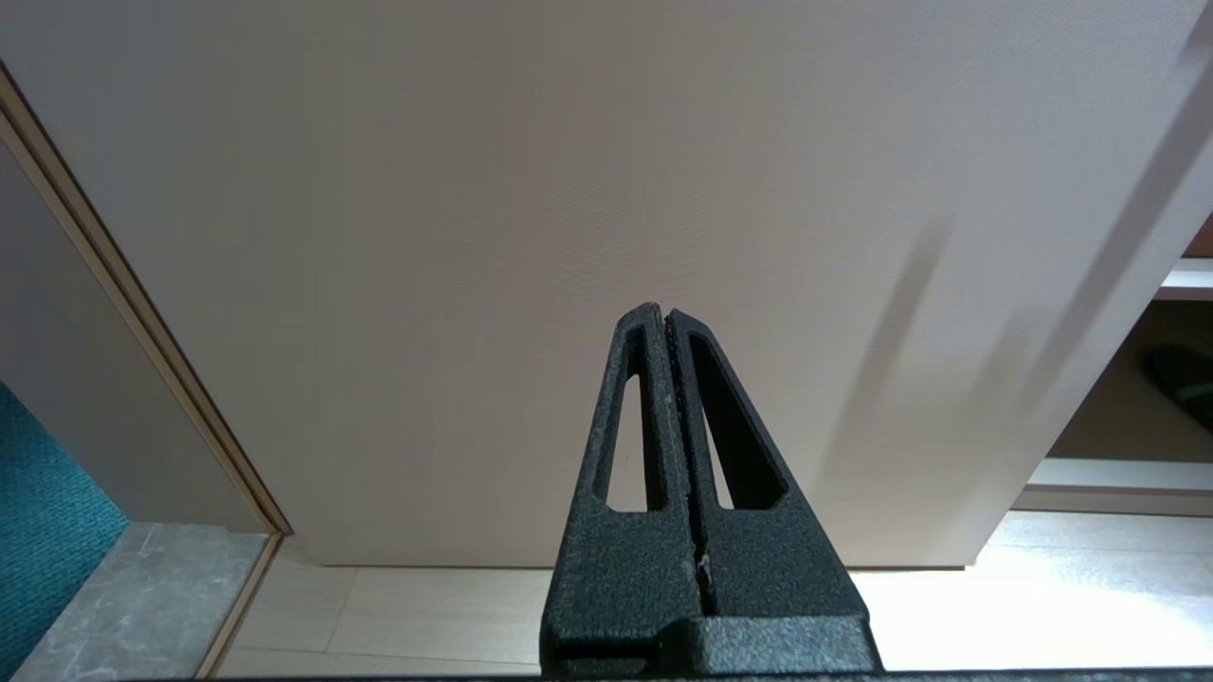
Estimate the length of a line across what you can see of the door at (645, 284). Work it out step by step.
Actual size ≈ 92.8 cm
Endpoints: (144, 284), (1157, 284)
Size in pixels = 1157 - 144 = 1013 px
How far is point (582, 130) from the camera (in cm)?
47.2
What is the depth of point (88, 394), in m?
0.755
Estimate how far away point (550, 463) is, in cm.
72.6
